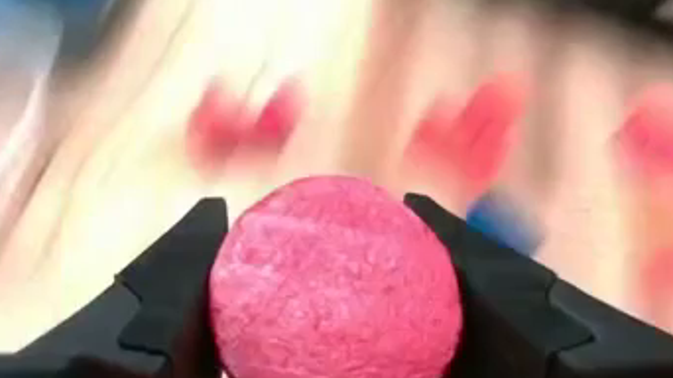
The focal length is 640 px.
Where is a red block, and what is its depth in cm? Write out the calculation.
Position in the image: (335, 302)
Edge pixels: (209, 304), (461, 304)
Size in the image = 461 − 209 = 252 px
Physical size ≈ 3.0 cm
Distance = focal length × physical size / size in the image = 640 × 3.0 / 252 = 7.6 cm
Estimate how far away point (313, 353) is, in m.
0.072
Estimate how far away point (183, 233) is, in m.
0.090
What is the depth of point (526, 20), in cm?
58.8
